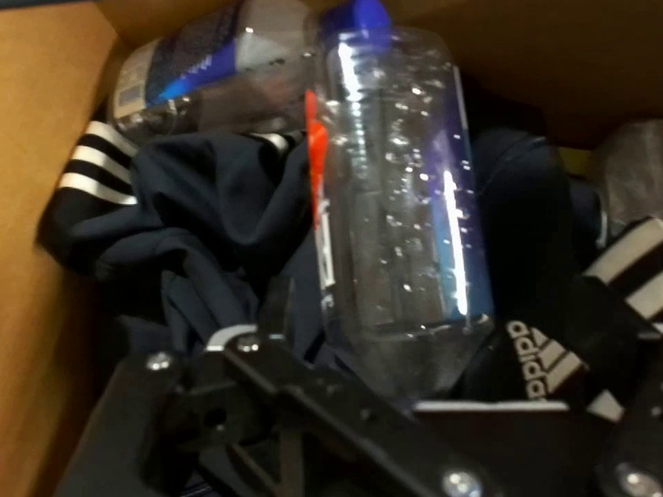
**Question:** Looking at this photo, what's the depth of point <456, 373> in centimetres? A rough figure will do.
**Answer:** 19

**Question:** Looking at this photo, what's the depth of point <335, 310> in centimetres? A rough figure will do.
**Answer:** 20

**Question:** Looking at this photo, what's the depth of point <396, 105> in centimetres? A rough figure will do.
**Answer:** 20

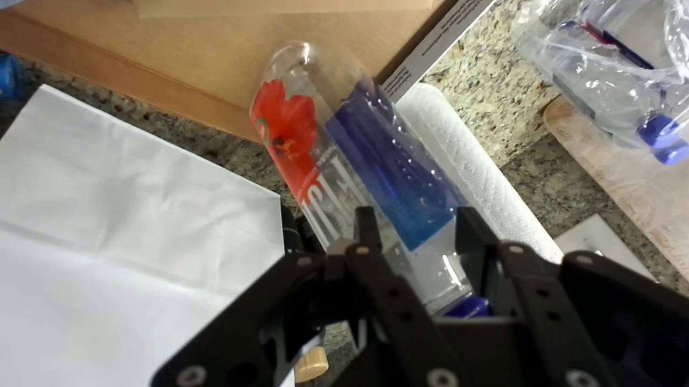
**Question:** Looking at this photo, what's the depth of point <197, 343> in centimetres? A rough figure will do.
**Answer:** 9

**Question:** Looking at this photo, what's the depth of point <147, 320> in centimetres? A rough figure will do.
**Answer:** 25

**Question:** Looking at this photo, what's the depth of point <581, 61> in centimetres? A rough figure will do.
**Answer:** 40

